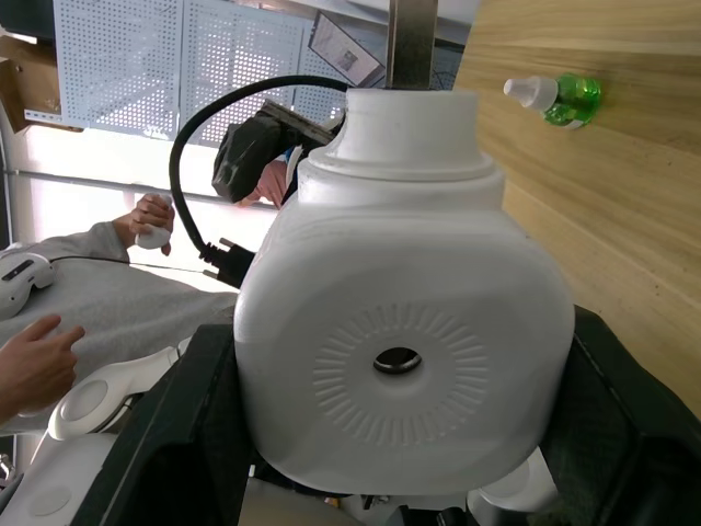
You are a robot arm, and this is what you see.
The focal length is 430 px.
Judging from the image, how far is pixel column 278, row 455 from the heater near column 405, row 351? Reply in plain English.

Somewhere around 3.1 cm.

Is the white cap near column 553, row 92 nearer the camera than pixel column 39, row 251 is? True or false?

true

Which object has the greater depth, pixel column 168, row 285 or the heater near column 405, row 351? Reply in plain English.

The farther one is pixel column 168, row 285.

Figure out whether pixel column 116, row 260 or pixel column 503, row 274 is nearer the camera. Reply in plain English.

The closer one is pixel column 503, row 274.

